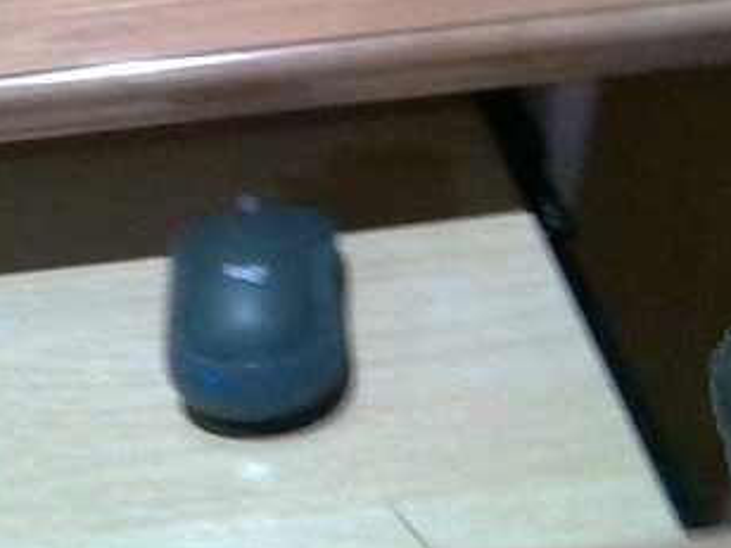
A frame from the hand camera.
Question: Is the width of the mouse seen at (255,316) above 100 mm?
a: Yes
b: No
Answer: b

